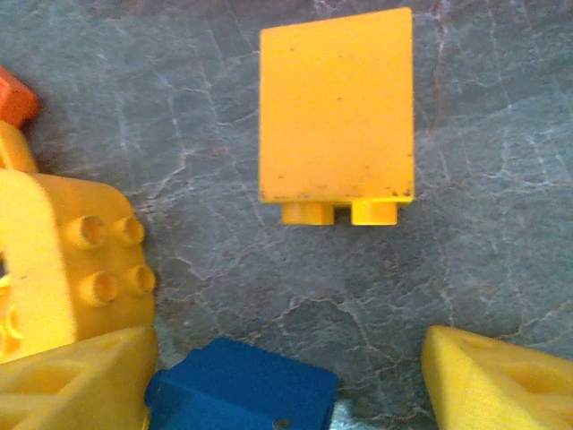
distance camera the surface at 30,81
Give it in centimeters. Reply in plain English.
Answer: The camera sees the surface at 30,81 at a depth of 13.7 centimeters.
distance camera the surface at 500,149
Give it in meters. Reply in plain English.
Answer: Seen from the camera, the surface at 500,149 lies at a depth of 0.090 meters.
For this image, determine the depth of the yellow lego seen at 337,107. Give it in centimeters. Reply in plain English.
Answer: The distance from the camera to the yellow lego seen at 337,107 is 7.1 centimeters.
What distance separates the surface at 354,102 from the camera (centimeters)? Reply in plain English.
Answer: From the viewpoint of this photo, the surface at 354,102 is 7.0 centimeters away.
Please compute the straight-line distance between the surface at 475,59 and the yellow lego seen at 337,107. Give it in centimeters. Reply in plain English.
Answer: The yellow lego seen at 337,107 lies at a distance from the surface at 475,59 of about 5.0 centimeters.
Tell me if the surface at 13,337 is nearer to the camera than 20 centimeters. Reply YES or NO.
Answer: YES
